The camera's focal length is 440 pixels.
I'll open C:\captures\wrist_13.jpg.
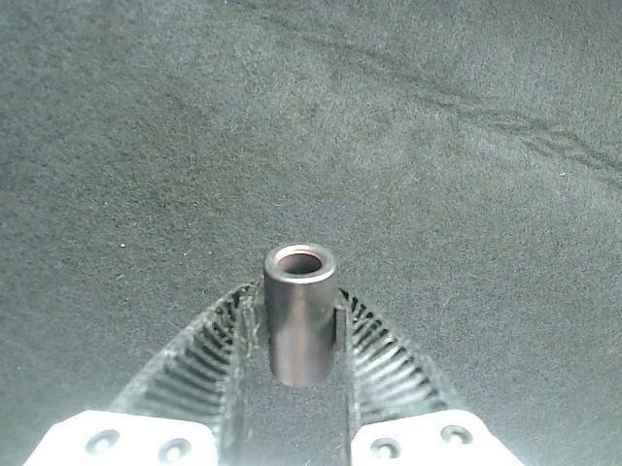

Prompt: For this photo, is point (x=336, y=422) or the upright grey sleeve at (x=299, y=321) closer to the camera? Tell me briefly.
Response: That's the upright grey sleeve at (x=299, y=321).

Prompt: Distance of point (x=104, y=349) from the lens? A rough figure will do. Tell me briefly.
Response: It's roughly 0.16 metres from the lens.

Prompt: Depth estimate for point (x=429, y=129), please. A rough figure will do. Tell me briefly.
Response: The camera is 0.20 metres from point (x=429, y=129).

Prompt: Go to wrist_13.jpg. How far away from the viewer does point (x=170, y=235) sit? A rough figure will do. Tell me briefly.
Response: Point (x=170, y=235) sits about 0.17 metres away.

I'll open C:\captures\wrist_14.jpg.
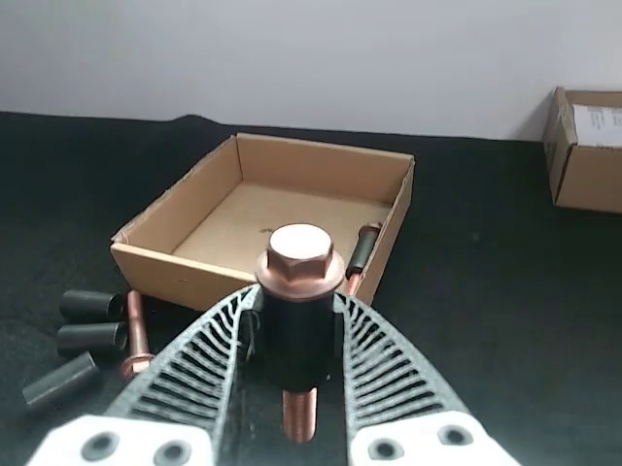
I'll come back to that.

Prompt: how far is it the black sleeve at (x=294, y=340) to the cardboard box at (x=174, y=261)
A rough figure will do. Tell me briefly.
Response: About 0.17 metres apart.

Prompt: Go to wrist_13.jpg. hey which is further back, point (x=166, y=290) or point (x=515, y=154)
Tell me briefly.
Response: Farther: point (x=515, y=154)

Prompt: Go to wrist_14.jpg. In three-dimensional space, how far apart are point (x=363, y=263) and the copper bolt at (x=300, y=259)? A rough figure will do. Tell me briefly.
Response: 0.18 metres

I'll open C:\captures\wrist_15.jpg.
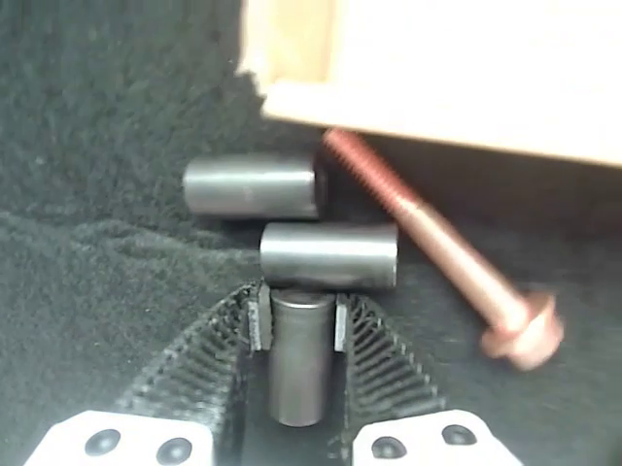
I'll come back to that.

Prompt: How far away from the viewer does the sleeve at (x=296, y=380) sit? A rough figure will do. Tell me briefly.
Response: It's about 0.12 metres away.

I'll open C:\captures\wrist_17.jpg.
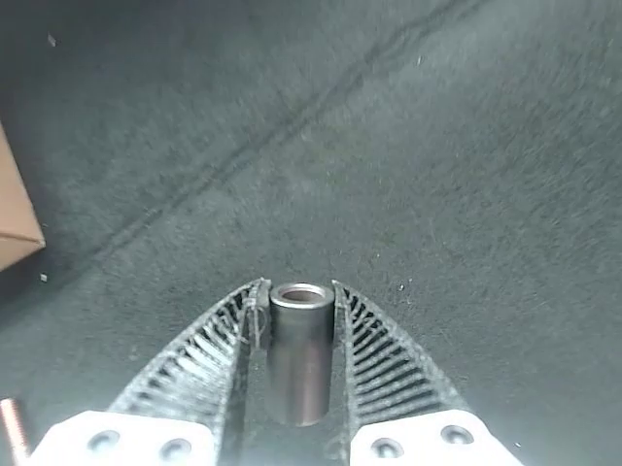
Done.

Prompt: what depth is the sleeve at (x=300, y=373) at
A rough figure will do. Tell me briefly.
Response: About 0.12 metres from the camera.

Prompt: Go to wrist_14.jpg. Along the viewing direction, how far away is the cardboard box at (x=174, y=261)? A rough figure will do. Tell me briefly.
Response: It's about 0.26 metres away.

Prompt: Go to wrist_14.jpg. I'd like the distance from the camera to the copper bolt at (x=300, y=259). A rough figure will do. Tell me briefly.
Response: I'd say 0.10 metres.

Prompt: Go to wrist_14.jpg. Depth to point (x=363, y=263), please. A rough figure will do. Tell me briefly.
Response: That's 0.28 metres.

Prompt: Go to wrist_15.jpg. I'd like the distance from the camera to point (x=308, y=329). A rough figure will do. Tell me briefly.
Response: 0.12 metres or so.

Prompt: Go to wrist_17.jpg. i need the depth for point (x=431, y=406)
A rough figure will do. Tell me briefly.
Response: It's 0.09 metres away.

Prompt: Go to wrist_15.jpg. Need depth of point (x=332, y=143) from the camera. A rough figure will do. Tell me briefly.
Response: Looks like 0.12 metres.

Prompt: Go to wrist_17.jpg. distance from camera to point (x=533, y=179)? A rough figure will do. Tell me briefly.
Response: Roughly 0.22 metres from the viewpoint.

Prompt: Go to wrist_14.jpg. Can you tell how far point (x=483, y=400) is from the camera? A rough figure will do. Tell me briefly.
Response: About 0.22 metres.

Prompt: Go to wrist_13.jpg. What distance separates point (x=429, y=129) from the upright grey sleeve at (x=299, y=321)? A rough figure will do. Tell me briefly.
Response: It's about 0.13 metres.

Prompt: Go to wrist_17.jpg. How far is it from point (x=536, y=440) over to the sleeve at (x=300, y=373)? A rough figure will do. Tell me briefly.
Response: Close to 0.14 metres.

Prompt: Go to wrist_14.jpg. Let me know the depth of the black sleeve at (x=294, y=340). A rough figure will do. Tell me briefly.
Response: Maybe 0.11 metres.

